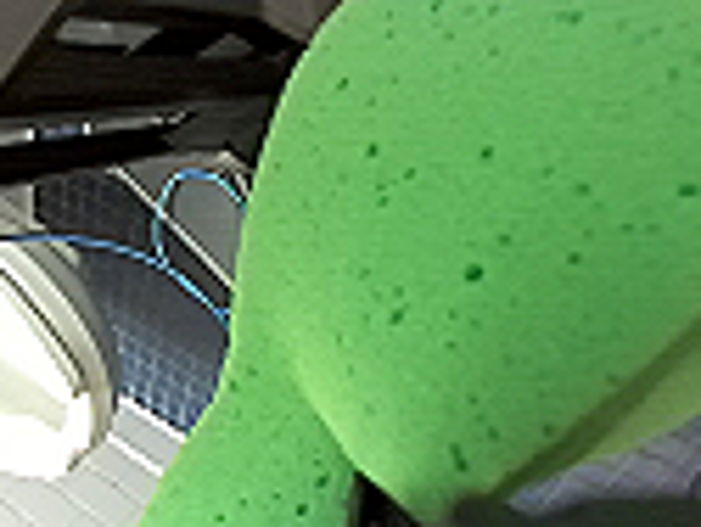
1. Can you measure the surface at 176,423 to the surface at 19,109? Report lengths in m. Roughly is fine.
About 1.11m.
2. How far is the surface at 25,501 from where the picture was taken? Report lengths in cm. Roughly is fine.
About 101cm.
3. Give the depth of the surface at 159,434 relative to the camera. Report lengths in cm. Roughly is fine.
About 115cm.
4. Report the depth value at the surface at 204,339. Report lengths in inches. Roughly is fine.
About 38in.
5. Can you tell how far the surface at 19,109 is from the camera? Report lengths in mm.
About 152mm.
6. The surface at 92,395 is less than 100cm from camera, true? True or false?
True.
